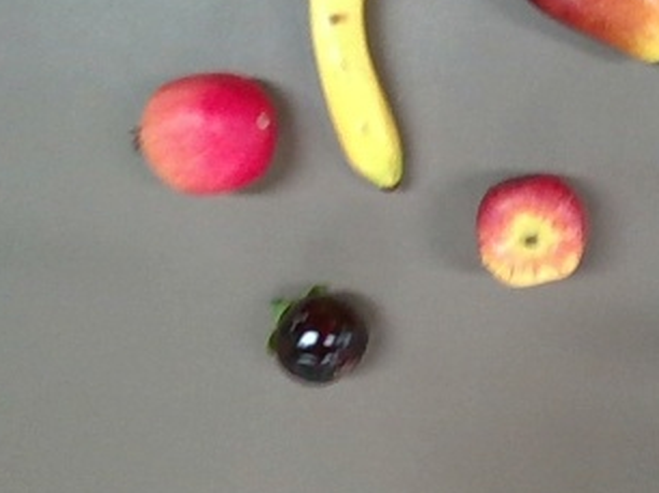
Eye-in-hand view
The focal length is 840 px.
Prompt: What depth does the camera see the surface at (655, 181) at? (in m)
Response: ~0.508 m

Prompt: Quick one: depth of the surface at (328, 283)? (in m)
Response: ~0.575 m

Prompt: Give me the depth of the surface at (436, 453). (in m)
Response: ~0.581 m

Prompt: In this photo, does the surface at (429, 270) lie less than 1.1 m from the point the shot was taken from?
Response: yep

